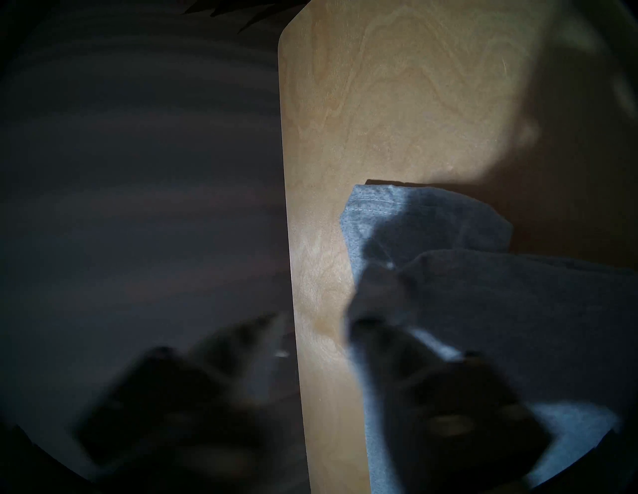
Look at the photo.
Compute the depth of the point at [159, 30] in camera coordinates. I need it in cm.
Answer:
About 53.4 cm
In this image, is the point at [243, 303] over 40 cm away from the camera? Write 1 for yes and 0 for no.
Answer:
1
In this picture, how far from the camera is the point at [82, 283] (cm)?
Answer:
About 51.7 cm
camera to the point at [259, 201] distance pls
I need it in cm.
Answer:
About 76.5 cm
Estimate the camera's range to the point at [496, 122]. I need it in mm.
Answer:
About 101 mm
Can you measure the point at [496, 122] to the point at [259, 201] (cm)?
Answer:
About 72.0 cm
